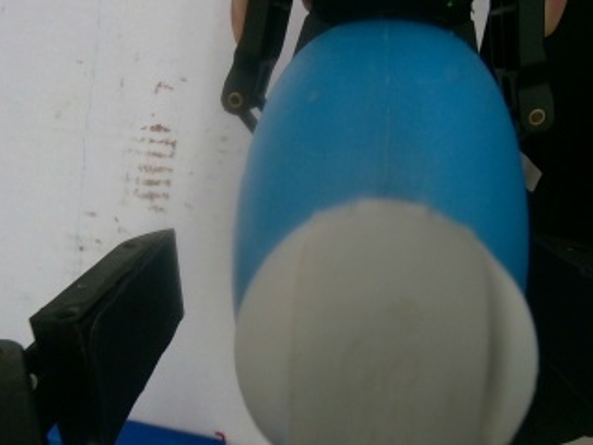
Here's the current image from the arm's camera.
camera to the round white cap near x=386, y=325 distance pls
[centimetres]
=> 6.4cm.
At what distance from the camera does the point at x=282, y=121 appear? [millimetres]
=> 90mm.
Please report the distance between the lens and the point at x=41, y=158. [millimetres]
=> 345mm.
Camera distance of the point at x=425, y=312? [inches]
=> 2.5in.
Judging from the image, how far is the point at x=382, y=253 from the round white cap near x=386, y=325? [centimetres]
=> 1.2cm.
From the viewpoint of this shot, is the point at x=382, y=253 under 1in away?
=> No.
